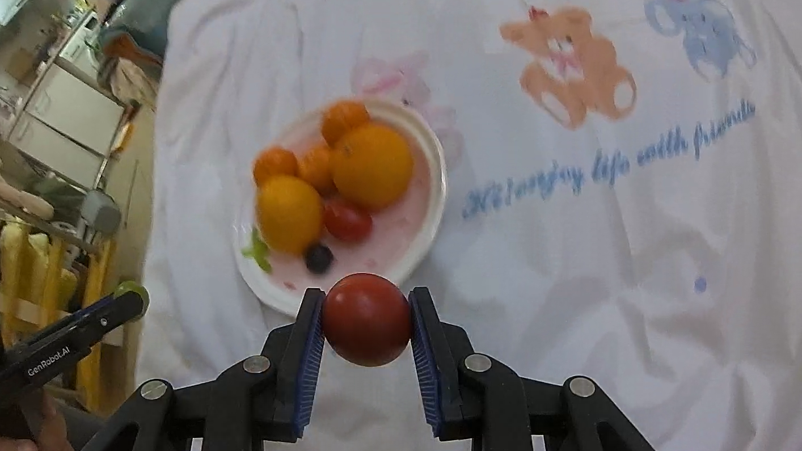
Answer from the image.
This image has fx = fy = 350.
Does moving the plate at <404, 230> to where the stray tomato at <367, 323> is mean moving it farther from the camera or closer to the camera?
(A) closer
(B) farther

(A) closer

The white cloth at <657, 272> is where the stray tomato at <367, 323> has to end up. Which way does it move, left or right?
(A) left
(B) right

(B) right

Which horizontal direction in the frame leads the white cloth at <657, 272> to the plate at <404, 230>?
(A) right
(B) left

(B) left

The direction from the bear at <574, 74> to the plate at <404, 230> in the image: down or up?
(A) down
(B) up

(A) down

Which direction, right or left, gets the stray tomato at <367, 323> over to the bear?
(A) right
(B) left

(A) right

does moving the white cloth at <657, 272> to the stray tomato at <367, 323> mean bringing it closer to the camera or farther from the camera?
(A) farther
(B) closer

(B) closer

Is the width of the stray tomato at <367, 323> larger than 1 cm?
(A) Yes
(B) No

(A) Yes

